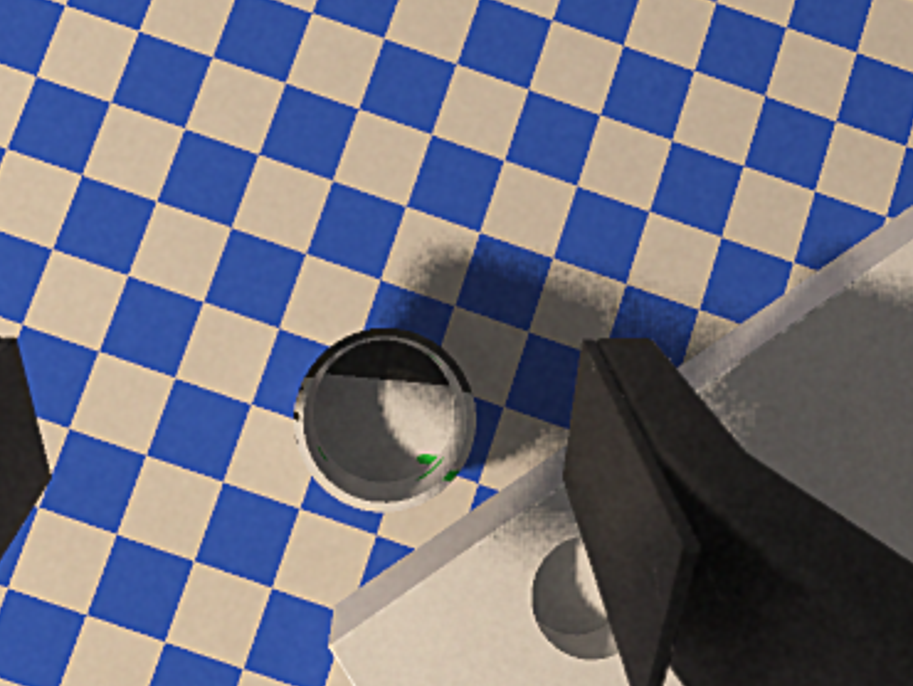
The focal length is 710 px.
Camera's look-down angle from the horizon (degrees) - 83°
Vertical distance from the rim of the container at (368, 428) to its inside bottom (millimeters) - 14 mm
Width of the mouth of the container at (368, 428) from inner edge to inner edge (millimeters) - 29 mm
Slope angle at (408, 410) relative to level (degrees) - 0°
